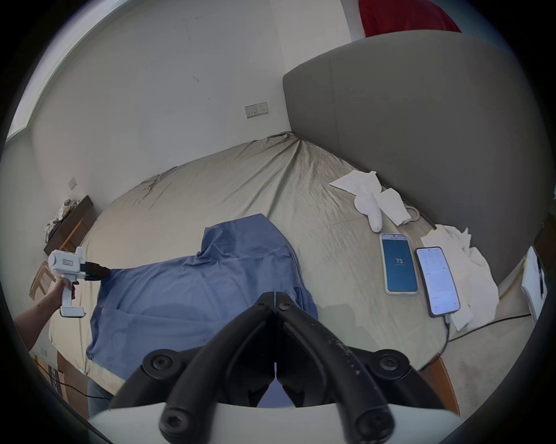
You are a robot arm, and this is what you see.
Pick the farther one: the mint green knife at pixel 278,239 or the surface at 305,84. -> I can't tell, because I don't see any mint green knife.
how far between the surface at 159,147 and the surface at 310,155 -> 121.5 cm
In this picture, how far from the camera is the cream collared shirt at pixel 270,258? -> The camera can't see the cream collared shirt from here.
